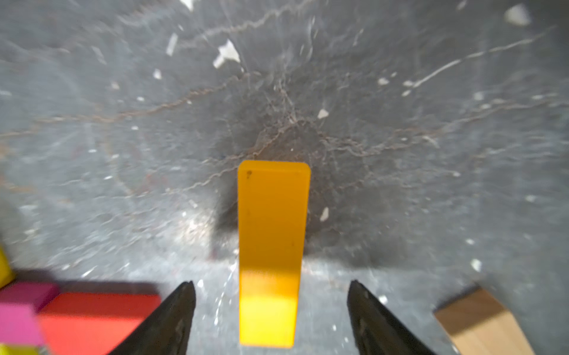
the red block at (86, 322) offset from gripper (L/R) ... Left: 10.1 centimeters
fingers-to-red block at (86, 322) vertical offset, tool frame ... Down: 2.3 centimeters
